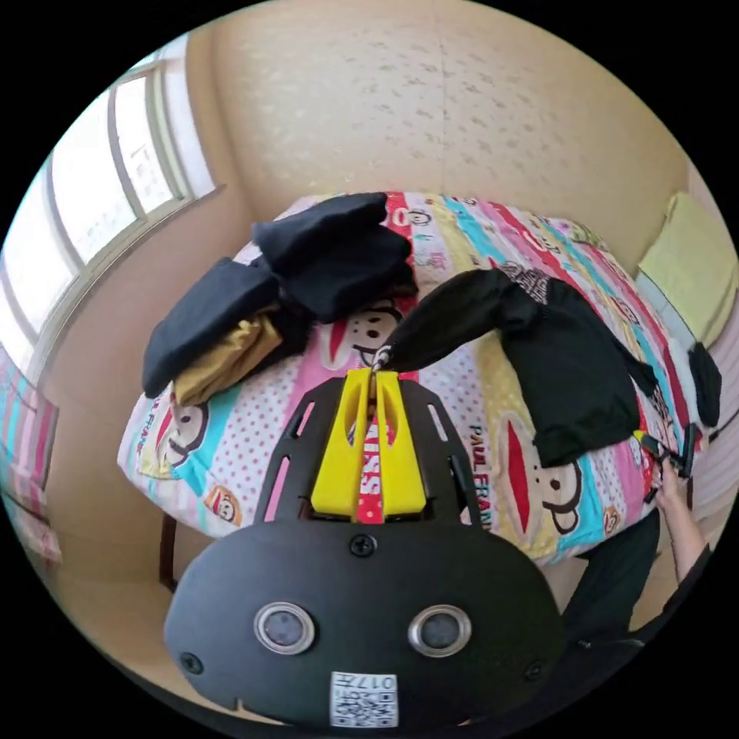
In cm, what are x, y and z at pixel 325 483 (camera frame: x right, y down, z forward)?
(-1.6, 3.5, 6.7)

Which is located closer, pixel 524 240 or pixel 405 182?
pixel 524 240

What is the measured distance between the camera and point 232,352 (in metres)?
0.327

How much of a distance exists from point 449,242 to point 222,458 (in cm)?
84.4

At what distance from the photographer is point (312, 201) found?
0.968 meters

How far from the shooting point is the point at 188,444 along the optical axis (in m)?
0.316

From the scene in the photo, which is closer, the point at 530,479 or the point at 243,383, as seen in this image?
the point at 530,479

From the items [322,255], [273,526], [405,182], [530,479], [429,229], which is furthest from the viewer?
[405,182]

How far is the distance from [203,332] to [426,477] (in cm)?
41.0

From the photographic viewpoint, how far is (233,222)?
101.1 centimetres

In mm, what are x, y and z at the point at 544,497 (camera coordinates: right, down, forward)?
(269, 188, 243)

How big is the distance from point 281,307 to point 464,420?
1.247ft

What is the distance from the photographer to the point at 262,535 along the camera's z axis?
0.150ft

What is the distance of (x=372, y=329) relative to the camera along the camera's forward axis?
43.3cm

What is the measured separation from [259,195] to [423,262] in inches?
50.97

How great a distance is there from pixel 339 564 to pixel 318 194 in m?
1.539

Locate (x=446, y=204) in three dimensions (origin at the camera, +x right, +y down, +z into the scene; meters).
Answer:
(0.372, -0.859, 0.845)

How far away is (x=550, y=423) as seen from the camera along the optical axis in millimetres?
294

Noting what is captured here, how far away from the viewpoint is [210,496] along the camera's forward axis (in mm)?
269

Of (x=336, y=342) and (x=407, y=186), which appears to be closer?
(x=336, y=342)

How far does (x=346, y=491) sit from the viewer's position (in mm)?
65

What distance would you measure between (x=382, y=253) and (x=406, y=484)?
39.2 centimetres

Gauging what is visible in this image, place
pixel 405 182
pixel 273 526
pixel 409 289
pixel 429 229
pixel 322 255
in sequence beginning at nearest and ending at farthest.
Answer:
1. pixel 273 526
2. pixel 322 255
3. pixel 409 289
4. pixel 429 229
5. pixel 405 182
